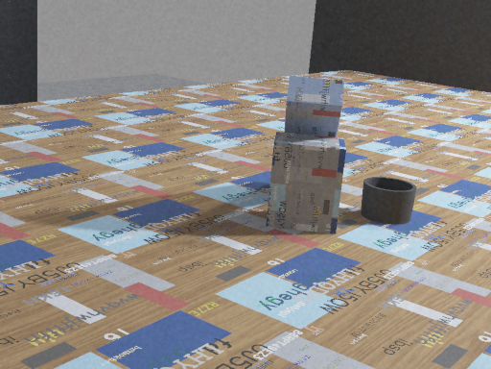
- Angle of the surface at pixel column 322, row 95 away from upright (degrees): 43
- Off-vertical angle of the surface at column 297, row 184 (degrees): 0
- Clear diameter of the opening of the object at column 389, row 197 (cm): 4.4
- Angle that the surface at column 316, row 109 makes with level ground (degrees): 44
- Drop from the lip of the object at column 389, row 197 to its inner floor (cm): 2.7
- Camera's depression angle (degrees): 16
